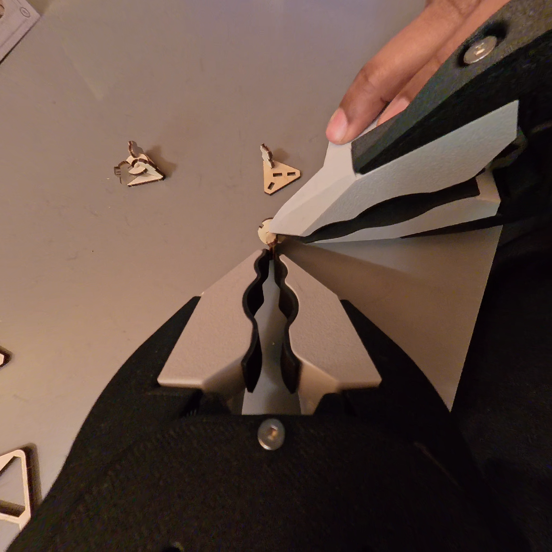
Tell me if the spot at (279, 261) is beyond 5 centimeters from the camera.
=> Yes
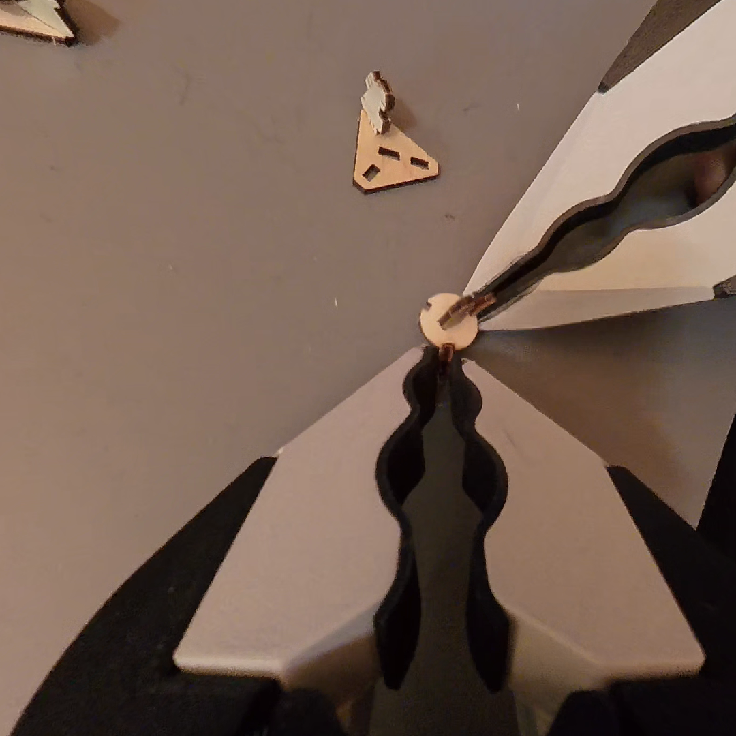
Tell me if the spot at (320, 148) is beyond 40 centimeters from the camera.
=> No
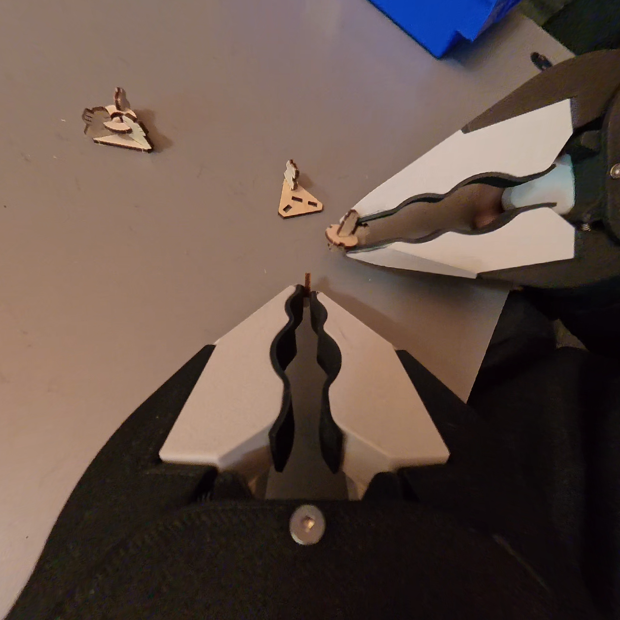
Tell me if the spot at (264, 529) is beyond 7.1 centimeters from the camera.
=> No
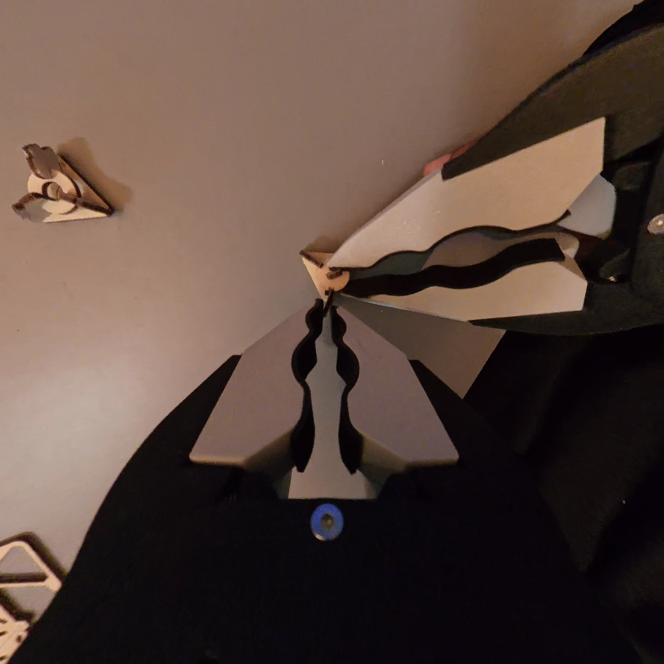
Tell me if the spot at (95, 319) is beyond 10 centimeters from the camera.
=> Yes
